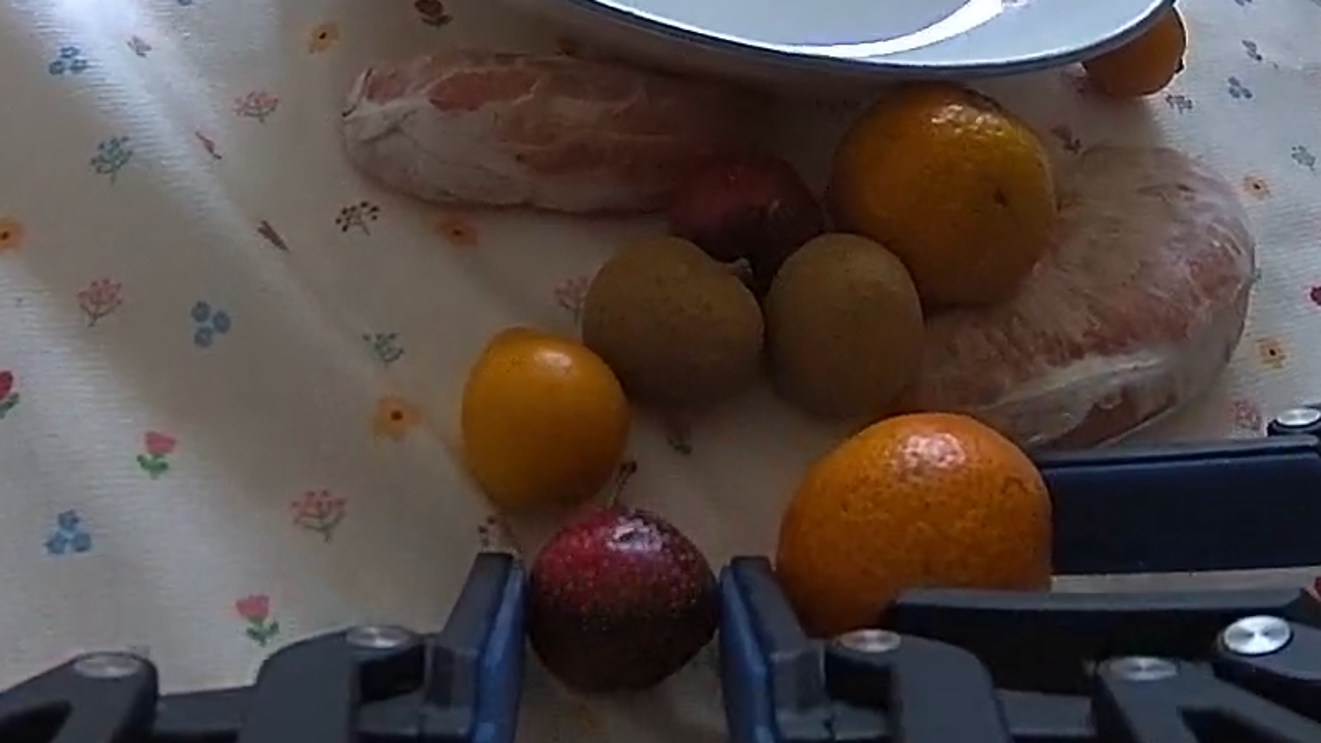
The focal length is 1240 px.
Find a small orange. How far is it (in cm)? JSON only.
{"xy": [925, 500], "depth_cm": 14.9}
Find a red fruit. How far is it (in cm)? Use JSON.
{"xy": [620, 582], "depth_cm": 14.3}
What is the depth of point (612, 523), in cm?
14.9
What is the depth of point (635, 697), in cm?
16.3
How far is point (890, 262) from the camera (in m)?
0.187
